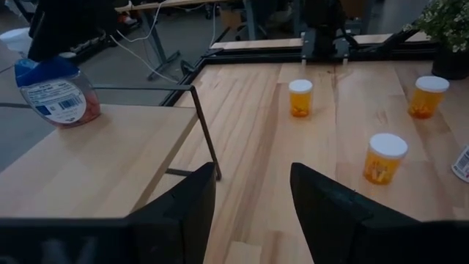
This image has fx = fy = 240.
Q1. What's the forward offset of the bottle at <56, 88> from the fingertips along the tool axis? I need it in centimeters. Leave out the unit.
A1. 18.0

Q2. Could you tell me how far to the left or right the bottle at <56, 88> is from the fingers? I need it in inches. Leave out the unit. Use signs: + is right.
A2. -8.8

